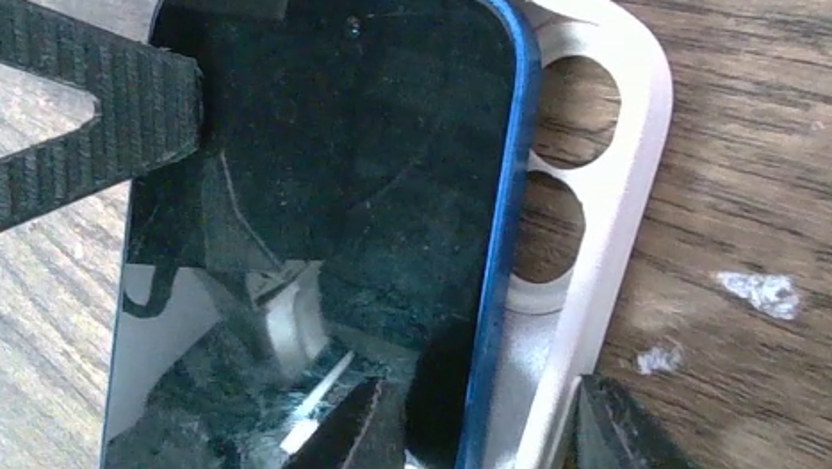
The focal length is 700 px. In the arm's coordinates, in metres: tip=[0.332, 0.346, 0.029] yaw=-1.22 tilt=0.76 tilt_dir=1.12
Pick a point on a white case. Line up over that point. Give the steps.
White case: at (554, 320)
Going straight down, the gripper lands at: (489, 420)
Gap right in the image ~ 0.005 m
Gap up in the image ~ 0.013 m
Image right, in the arm's axes = (cos(yaw), sin(yaw)) = (cos(-1.22), sin(-1.22)) = (0.344, -0.939)
Image up, in the arm's axes = (-sin(yaw), cos(yaw)) = (0.939, 0.344)
Move = gap right * image right + gap up * image up = 0.005 * (0.344, -0.939) + 0.013 * (0.939, 0.344) = (0.014, 0.000) m
Goal = tip + move = (0.332, 0.346) + (0.014, 0.000) = (0.346, 0.346) m
Distance to move = sqrt(0.014**2 + 0.000**2) = 0.014 m
Lined up to begin with (within 0.02 m)? 0.014 < 0.02, so yes
